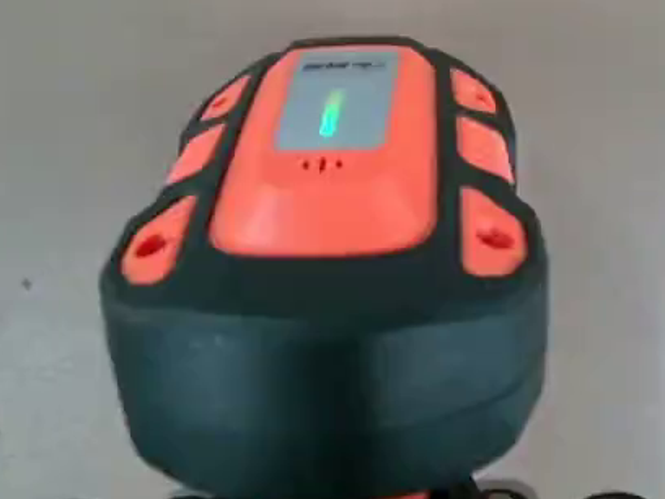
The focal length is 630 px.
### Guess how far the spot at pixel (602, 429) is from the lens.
About 19.9 centimetres from the camera.

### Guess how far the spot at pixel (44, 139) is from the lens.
About 21.2 centimetres from the camera.

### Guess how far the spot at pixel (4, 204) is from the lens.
About 21.9 centimetres from the camera.

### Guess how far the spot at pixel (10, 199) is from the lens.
About 21.9 centimetres from the camera.

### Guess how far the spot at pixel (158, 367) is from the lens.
About 8.6 centimetres from the camera.

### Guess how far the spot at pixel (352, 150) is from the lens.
About 10.2 centimetres from the camera.

